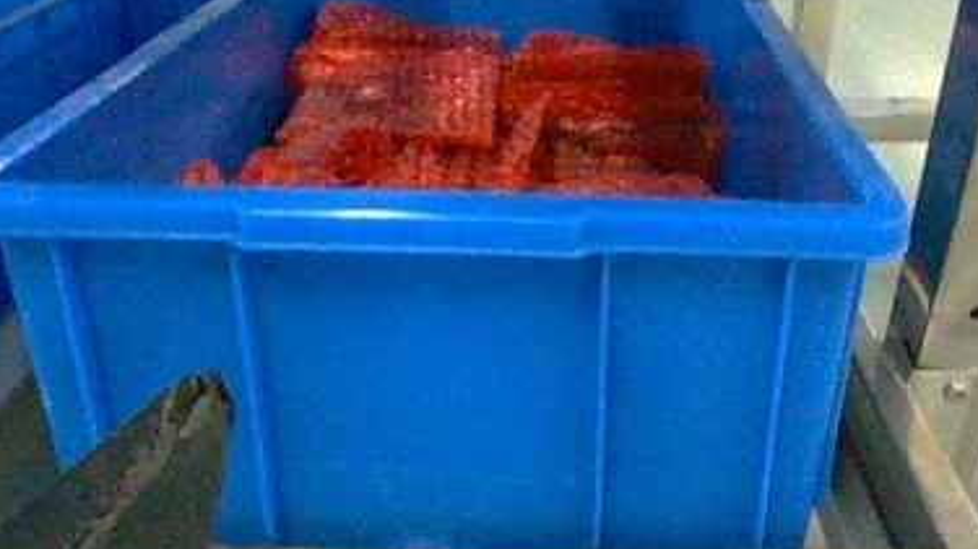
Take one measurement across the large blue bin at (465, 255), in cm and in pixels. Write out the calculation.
Actual size ≈ 31.2 cm
Opposite edges: (2, 249), (866, 262)
Size in the image = sqrt((866 - 2)^2 + (262 - 249)^2) = 864 px
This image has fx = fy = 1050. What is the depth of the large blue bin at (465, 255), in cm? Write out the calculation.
Depth = focal length * actual size / size in the image = 1050 * 31.2 / 864 = 37.9 cm
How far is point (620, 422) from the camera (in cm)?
40.1
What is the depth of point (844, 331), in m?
0.388
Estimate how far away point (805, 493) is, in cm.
42.0
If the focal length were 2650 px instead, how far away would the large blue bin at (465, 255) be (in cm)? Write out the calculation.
Depth = focal length * actual size / size in the image = 2650 * 31.2 / 864 = 95.7 cm
